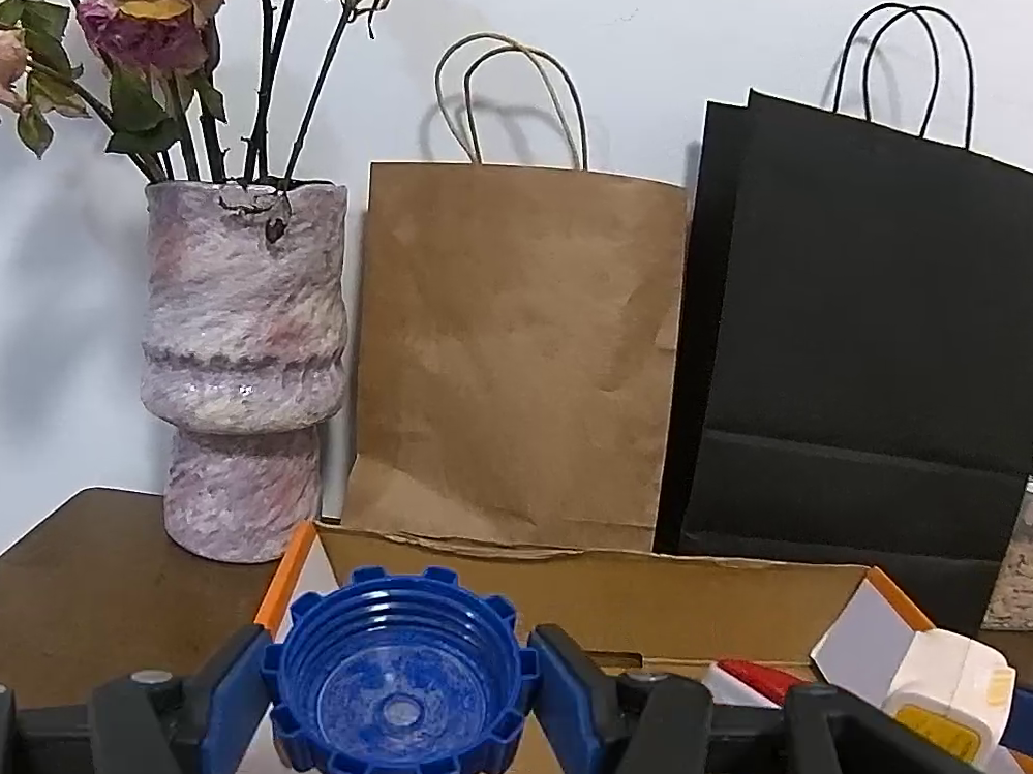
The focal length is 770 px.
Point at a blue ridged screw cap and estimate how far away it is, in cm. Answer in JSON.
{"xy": [400, 686], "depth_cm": 14.3}
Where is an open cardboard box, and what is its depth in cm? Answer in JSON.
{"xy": [698, 591], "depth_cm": 39.5}
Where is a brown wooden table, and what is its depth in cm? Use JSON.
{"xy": [67, 581], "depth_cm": 44.6}
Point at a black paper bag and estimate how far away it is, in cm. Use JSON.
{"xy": [874, 343], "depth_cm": 39.1}
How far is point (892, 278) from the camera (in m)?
0.379
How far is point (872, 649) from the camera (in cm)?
35.5
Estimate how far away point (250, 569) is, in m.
0.485
